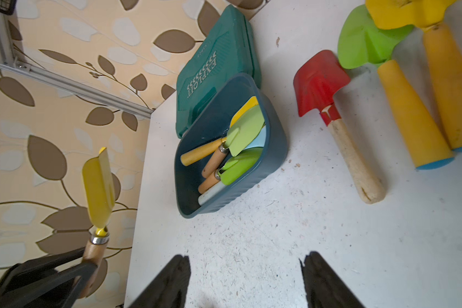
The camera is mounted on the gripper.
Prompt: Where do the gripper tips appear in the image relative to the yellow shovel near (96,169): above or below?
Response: below

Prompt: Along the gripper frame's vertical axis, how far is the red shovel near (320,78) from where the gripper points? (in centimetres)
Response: 7.1 cm up

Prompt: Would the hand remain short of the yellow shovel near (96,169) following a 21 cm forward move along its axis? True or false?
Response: false

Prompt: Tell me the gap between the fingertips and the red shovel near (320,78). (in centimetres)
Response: approximately 22.3 cm

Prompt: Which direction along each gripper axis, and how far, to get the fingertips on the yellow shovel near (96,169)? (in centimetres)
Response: 19.1 cm to the left, 2.8 cm down and 14.4 cm forward

